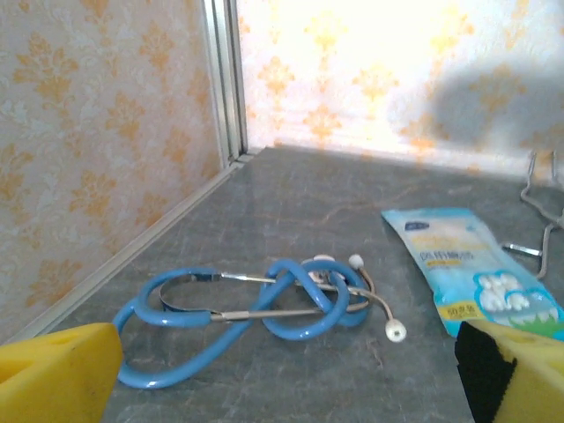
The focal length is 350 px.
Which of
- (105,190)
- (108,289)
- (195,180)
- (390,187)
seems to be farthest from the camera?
(195,180)

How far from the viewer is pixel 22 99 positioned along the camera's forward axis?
11.09 inches

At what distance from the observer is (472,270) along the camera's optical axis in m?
0.27

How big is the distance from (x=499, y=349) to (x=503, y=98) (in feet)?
1.42

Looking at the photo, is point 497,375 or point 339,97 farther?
point 339,97

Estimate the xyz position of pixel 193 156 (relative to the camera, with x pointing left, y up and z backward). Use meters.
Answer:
(0.123, 0.082, -0.506)

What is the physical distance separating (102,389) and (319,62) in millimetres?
469

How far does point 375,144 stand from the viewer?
0.50 m

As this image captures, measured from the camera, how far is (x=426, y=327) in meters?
0.24

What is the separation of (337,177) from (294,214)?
0.10m

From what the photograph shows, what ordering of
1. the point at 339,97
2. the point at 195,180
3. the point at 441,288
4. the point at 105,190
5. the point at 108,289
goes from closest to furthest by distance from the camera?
the point at 441,288 < the point at 108,289 < the point at 105,190 < the point at 339,97 < the point at 195,180

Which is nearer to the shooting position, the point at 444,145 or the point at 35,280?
the point at 35,280

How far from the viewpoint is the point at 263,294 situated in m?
0.24

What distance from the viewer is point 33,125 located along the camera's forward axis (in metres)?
0.29

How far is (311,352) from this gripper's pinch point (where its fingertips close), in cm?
15.1

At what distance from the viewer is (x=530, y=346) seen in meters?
0.07

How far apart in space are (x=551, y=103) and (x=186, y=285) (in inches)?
17.42

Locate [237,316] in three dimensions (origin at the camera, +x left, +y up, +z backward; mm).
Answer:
(26, -68, -225)

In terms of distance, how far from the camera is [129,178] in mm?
403

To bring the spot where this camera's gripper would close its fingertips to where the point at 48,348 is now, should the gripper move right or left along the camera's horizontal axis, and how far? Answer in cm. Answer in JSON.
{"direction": "left", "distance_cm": 5.3}

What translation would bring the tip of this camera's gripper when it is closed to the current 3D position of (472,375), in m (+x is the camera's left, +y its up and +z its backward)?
(-0.047, -0.006, 0.008)

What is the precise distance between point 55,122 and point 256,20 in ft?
0.99

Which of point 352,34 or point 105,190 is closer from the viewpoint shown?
point 105,190

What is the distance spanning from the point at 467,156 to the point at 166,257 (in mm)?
396

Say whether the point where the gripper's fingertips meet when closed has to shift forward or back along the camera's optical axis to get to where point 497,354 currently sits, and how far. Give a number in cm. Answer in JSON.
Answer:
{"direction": "back", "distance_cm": 1.8}

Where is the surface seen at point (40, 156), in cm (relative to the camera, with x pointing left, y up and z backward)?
(21.0, 5.0, -30.4)

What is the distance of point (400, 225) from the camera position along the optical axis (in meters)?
0.34
